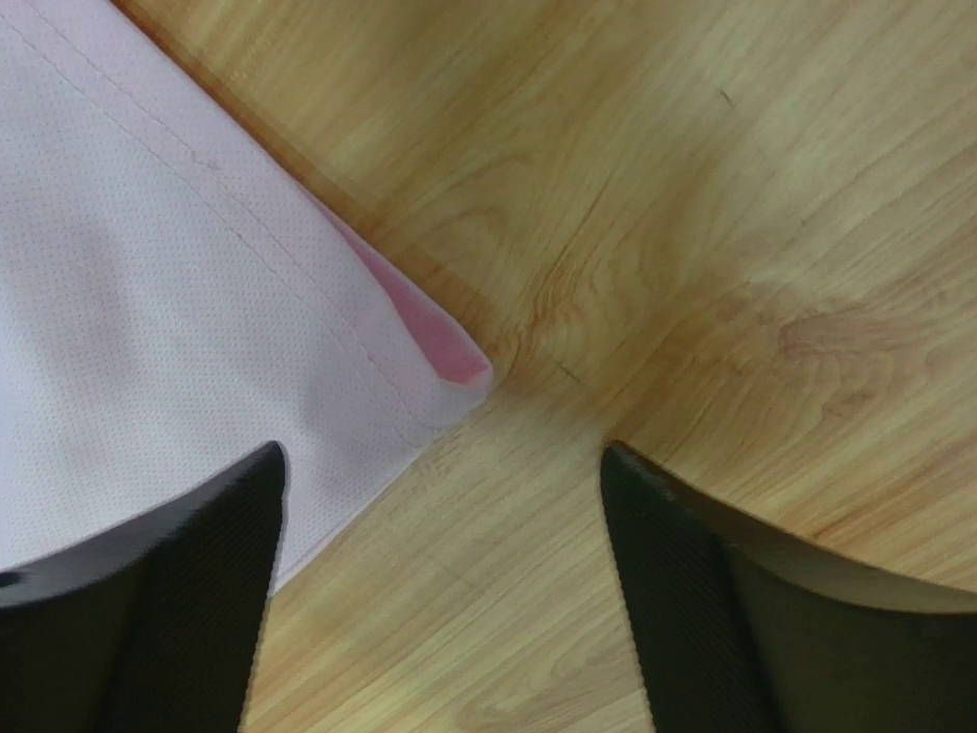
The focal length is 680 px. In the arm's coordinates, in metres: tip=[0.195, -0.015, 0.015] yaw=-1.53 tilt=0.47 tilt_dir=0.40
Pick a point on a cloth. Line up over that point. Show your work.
Cloth: at (93, 310)
Spot straight below the gripper: (453, 434)
Offset right in the picture ≈ -0.087 m
Offset up in the picture ≈ 0.027 m
Picture right, in the arm's axes = (cos(yaw), sin(yaw)) = (cos(-1.53), sin(-1.53)) = (0.041, -0.999)
Picture up, in the arm's axes = (-sin(yaw), cos(yaw)) = (0.999, 0.041)
Move = offset right * picture right + offset up * picture up = -0.087 * (0.041, -0.999) + 0.027 * (0.999, 0.041) = (0.023, 0.088) m
Target = tip + move = (0.195, -0.015) + (0.023, 0.088) = (0.218, 0.073) m
Length of the move = sqrt(0.023^2 + 0.088^2) = 0.091 m
Lined up already (within 0.02 m)? 0.091 >= 0.02, so no
